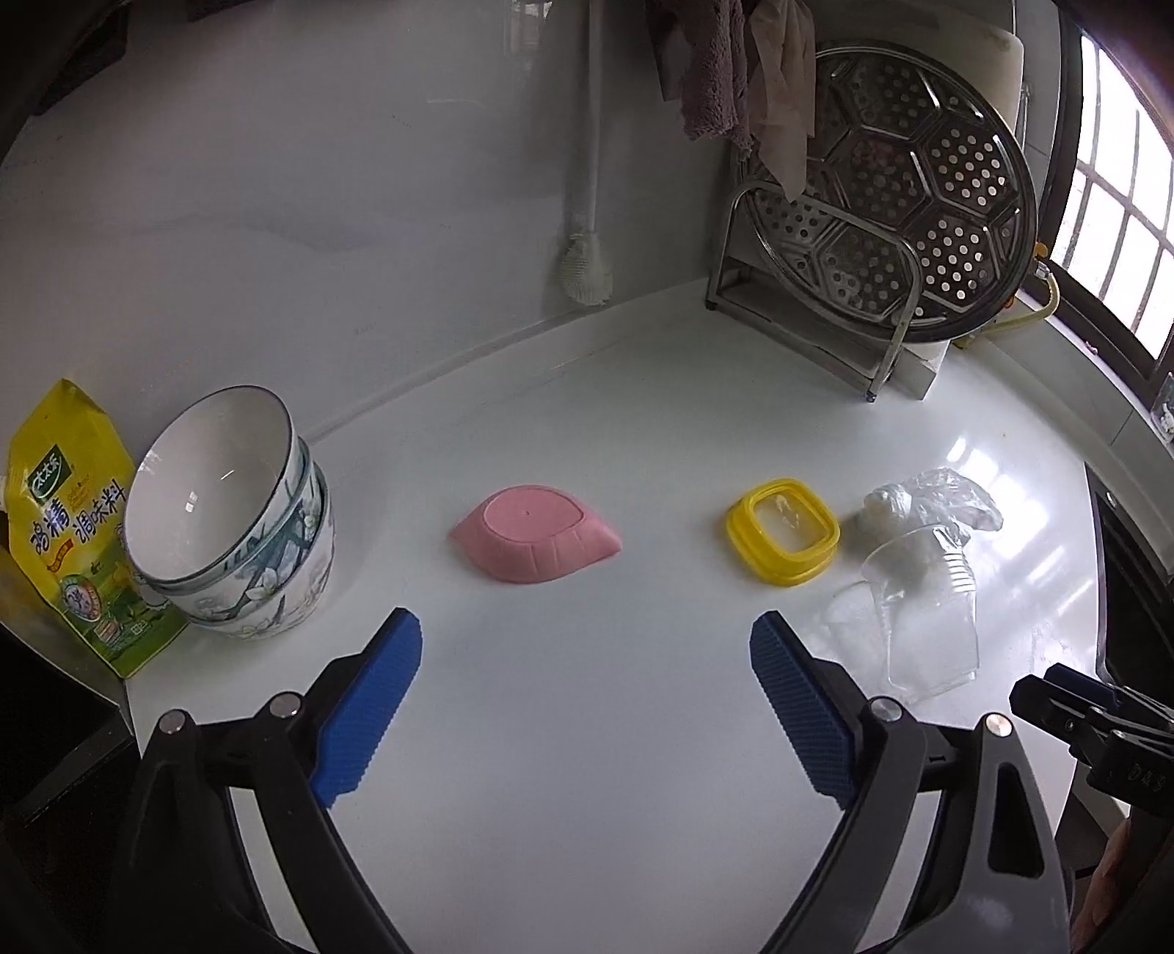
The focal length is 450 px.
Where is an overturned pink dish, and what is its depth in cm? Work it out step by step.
Location: (536, 543)
Edges: (466, 561), (591, 509)
Size in pixels = √((591 − 466)² + (561 − 509)²) = 135 px
Actual size ≈ 7.8 cm
Depth = focal length × actual size ÷ size in pixels = 450 × 7.8 ÷ 135 = 26.0 cm
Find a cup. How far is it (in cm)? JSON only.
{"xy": [917, 616], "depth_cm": 23.2}
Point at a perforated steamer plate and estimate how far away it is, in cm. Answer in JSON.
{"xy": [917, 205], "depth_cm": 25.6}
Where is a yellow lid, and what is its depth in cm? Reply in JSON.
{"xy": [784, 530], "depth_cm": 27.5}
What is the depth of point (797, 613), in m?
0.24
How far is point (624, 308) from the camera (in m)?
0.40
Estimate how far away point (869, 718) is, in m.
0.07
